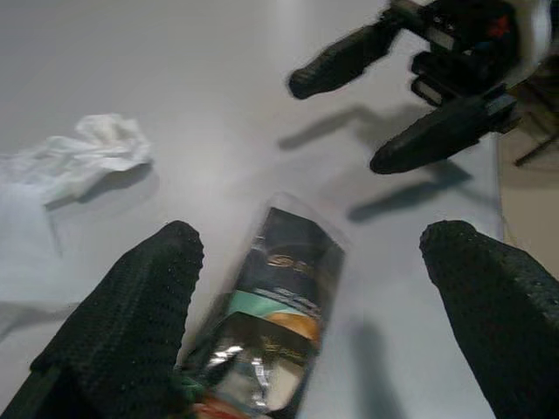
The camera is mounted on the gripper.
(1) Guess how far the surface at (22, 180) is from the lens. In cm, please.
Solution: Roughly 21.5 centimeters.
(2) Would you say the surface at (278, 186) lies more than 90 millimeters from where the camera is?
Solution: Yep.
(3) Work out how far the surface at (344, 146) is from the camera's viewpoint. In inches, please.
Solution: Roughly 9.5 inches.
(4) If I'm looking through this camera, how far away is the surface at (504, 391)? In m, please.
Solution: Roughly 0.066 meters.
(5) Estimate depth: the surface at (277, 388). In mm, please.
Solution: Roughly 123 millimeters.
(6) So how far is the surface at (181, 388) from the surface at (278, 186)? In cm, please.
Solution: Roughly 13.0 centimeters.
